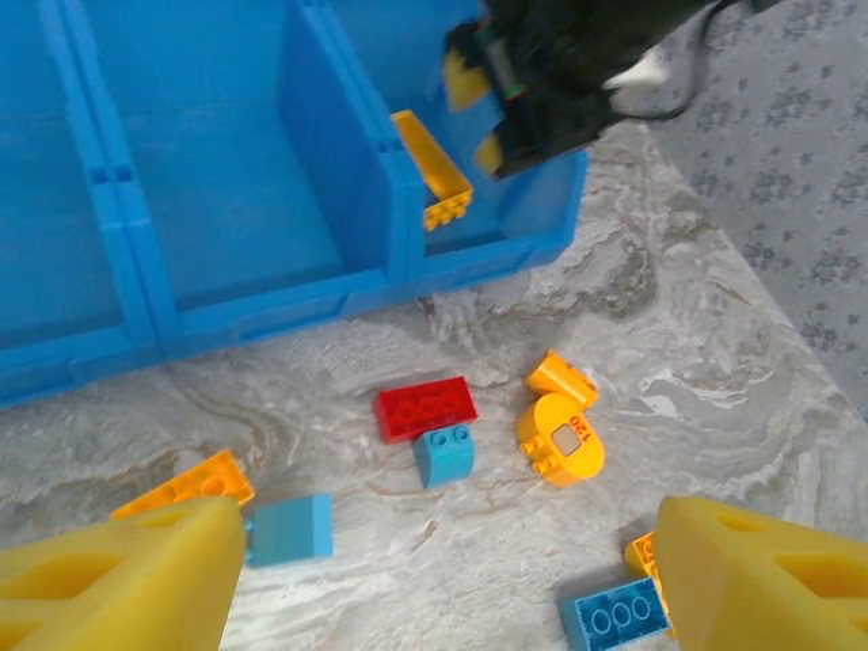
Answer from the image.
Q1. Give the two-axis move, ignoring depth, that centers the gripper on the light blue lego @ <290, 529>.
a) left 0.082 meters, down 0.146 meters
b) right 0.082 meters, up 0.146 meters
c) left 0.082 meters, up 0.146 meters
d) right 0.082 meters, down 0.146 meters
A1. a)

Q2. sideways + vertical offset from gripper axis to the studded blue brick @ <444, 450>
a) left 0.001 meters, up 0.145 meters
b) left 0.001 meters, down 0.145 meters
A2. b)

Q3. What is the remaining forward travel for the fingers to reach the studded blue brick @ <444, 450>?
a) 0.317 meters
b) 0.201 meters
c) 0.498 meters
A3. b)

